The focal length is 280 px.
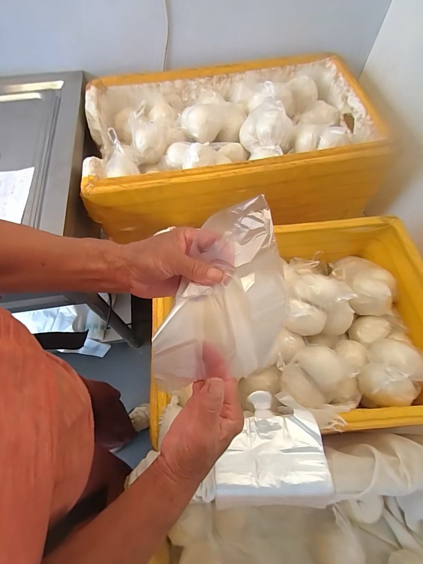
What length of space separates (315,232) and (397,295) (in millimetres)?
232

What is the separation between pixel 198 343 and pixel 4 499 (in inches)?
7.72

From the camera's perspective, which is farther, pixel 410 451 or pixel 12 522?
pixel 410 451

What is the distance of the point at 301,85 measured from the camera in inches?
31.38

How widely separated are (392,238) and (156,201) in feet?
1.80

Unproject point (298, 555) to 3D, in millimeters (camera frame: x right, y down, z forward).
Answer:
(177, 557, 569)

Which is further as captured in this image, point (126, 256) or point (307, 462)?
point (307, 462)

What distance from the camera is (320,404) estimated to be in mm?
499

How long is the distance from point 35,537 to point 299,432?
352mm

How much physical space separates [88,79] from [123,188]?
1.440 feet

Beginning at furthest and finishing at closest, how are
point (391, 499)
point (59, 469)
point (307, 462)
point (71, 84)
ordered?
point (71, 84)
point (391, 499)
point (307, 462)
point (59, 469)

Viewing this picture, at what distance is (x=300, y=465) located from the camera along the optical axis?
0.41 meters

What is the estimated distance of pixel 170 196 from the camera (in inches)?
25.36

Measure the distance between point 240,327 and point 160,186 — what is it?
46.0cm

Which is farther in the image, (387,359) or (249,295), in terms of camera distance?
(387,359)

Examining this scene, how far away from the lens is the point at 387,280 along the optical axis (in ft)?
2.03

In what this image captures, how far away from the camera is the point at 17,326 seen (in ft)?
0.91

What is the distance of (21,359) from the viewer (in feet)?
0.88

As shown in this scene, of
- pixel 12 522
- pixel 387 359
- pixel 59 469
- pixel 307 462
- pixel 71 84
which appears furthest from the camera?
pixel 71 84

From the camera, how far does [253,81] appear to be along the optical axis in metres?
0.82

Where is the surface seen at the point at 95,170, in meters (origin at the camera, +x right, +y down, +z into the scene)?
(-0.272, -0.261, 0.657)

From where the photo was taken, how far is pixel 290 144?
2.417 feet

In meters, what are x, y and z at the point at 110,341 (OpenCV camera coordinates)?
(-0.388, 0.228, 1.071)
